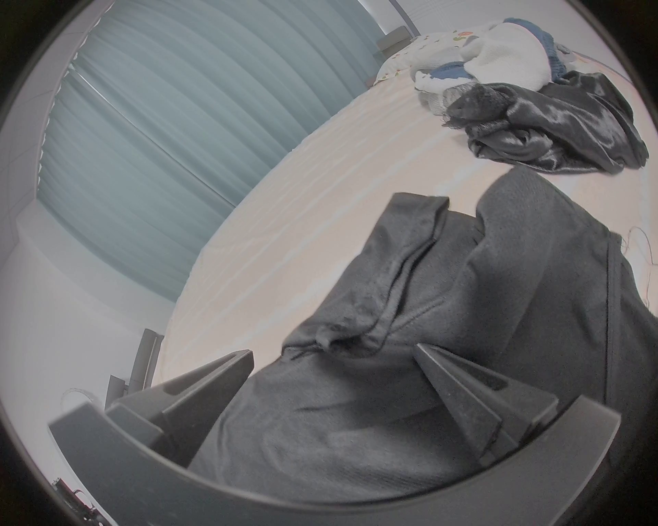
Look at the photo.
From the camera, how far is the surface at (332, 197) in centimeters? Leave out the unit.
24.0

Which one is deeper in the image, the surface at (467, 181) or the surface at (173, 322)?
surface at (173, 322)

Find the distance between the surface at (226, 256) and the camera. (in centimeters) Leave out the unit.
46.0

